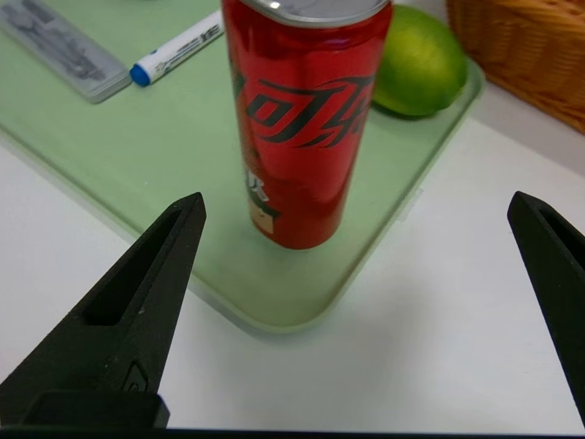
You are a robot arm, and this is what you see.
Give me the range from the camera to the point at (538, 255).
a) 1.3 in
b) 0.8 in
c) 3.8 in
d) 2.2 in
Answer:
c) 3.8 in
Which is more close to camera, the point at (418, 356) or the point at (319, 91)?
a) the point at (319, 91)
b) the point at (418, 356)
Answer:
a) the point at (319, 91)
What's the camera's distance to the point at (215, 311)?
a) 8.7 in
b) 0.9 in
c) 4.1 in
d) 1.9 in
Answer:
a) 8.7 in
